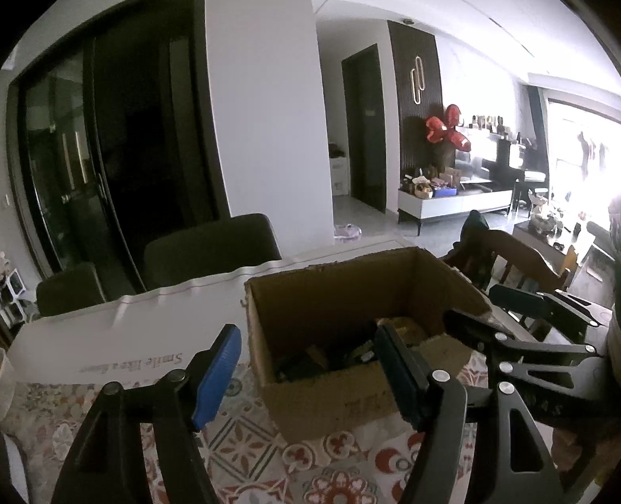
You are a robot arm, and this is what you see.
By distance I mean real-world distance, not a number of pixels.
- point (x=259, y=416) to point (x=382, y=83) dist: 2.83 metres.
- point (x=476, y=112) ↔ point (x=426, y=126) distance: 1.01 metres.
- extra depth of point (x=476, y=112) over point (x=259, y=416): 1.94 metres.
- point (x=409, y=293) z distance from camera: 0.34 metres.
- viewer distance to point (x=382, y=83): 2.06 metres.
